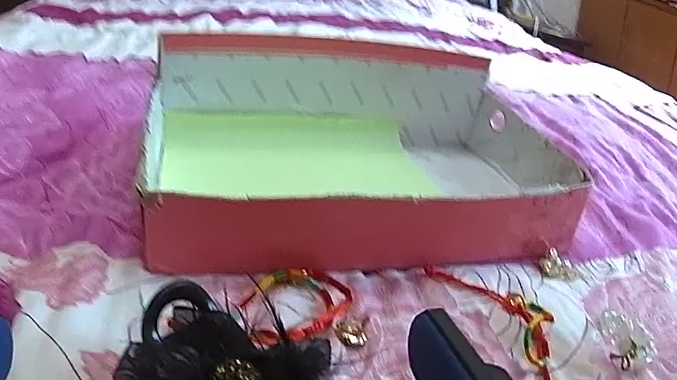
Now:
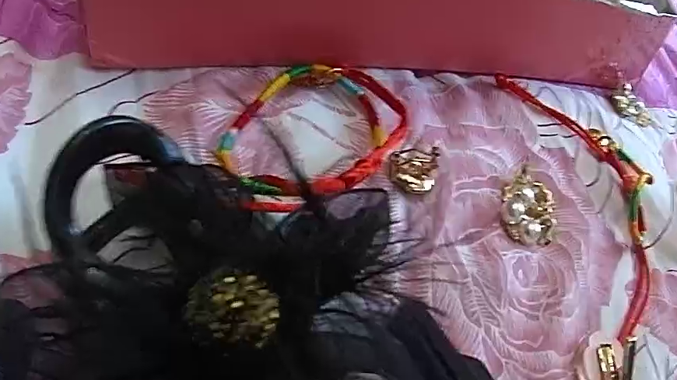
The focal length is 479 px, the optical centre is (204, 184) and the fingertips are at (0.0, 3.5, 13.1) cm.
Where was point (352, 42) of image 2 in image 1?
[316, 254]
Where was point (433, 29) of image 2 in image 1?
[374, 242]
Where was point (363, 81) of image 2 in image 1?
[324, 279]
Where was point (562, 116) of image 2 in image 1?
[482, 288]
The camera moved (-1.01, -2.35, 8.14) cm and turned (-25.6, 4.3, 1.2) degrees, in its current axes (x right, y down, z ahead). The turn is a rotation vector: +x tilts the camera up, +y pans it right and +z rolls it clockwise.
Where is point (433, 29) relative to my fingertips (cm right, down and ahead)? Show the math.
Same point in image 1: (374, 242)
Lens distortion: too large to triangulate
Depth ≈ 13.6 cm
Right of the camera ≈ 7.4 cm
Down from the camera ≈ -5.0 cm
Offset = (right, down, depth) − fingertips = (7.4, -5.0, 13.6) − (0.0, 3.5, 13.1) = (7.4, -8.5, 0.5) cm
Between the fingers? no
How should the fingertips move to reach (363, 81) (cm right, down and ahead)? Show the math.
Same point in image 1: (324, 279)
Lens distortion: small
With the camera's turn undone = (324, 279) rotated by (25.6, -4.3, -1.2) degrees = (287, 59)
Parallax in x = 287 − 363 = -76 px
Pixels from centre = 287 − 204 = 83 px
Depth = (focal length × move right − pixels from centre × move ahead) / parallax = (479 × (-1.01) − 83 × 8.14) / (-76) = (-483.79 − 675.62) / (-76) = -1159.41 / (-76) = 15.3 cm
Right of the camera ≈ 5.4 cm
Down from the camera ≈ -3.5 cm
Offset = (right, down, depth) − fingertips = (5.4, -3.5, 15.3) − (0.0, 3.5, 13.1) = (5.4, -7.0, 2.2) cm
Between the fingers? no
